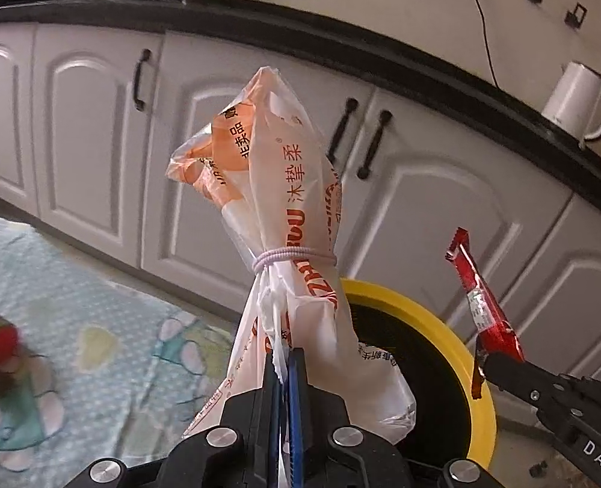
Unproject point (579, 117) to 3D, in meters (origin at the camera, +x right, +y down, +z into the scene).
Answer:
(0.750, -0.359, 0.744)

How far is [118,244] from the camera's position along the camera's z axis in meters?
0.883

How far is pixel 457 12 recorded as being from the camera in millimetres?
868

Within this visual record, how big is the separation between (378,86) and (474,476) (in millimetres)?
581

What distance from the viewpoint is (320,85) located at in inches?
22.61

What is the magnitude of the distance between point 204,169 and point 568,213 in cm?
66.0

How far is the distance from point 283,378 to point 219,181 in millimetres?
86

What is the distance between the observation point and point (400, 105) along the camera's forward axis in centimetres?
55.6

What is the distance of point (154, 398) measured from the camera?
0.644 ft

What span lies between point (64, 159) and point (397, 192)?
2.602 feet

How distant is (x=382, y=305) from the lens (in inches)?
16.75

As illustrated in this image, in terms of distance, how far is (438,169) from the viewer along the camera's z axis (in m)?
0.592

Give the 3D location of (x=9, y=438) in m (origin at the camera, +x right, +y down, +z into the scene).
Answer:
(-0.163, 0.106, 0.138)

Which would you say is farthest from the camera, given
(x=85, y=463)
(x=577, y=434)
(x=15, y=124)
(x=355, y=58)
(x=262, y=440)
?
(x=15, y=124)

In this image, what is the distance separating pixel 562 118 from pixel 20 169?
5.018ft

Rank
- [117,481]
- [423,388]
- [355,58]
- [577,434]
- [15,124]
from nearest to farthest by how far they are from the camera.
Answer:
1. [117,481]
2. [577,434]
3. [423,388]
4. [355,58]
5. [15,124]

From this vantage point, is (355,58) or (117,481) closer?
(117,481)

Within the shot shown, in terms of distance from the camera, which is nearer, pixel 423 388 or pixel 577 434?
pixel 577 434

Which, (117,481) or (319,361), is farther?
(319,361)

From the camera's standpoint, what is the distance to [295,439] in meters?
0.078

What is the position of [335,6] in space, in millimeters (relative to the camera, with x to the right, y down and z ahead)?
(115, -729, 963)

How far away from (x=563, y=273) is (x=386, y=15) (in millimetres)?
847

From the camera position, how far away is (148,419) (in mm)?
183
